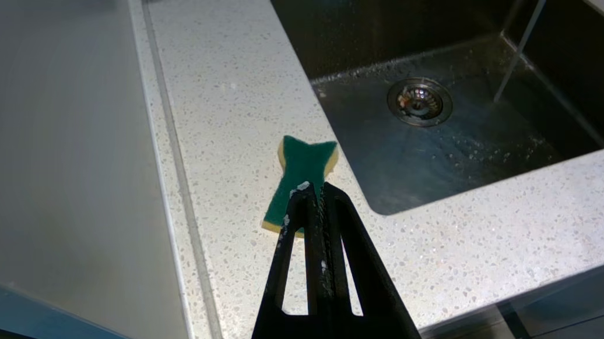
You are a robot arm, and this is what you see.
The estimated width of the round drain located at (421,105) is 11.9 centimeters.
Along the camera's viewing axis, the round drain located at (421,105) is 69.9 centimeters out.
